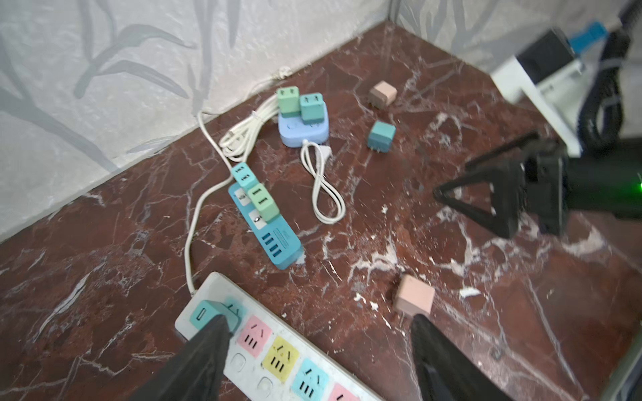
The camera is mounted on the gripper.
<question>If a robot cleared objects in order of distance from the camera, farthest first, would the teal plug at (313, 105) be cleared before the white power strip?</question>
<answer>Yes.</answer>
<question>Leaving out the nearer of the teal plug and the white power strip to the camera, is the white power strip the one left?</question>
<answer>No.</answer>
